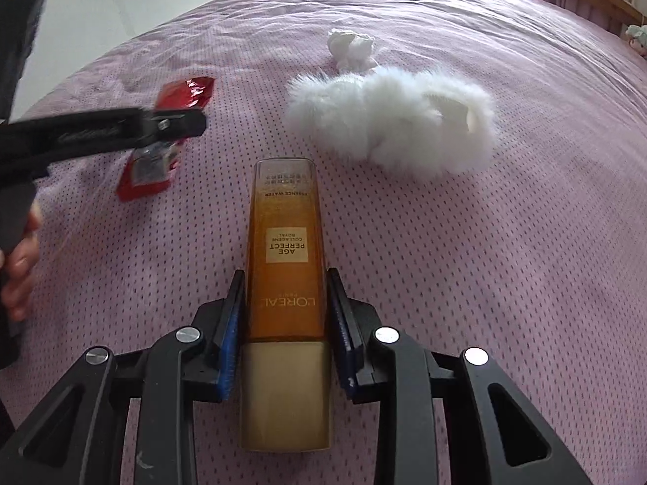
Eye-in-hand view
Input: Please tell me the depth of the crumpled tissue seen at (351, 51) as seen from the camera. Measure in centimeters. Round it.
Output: About 22 centimeters
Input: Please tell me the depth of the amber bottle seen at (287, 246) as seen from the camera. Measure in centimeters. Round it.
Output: About 11 centimeters
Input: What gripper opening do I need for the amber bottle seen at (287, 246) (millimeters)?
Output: About 26 millimeters
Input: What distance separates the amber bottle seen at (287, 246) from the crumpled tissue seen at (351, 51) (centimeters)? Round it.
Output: About 18 centimeters
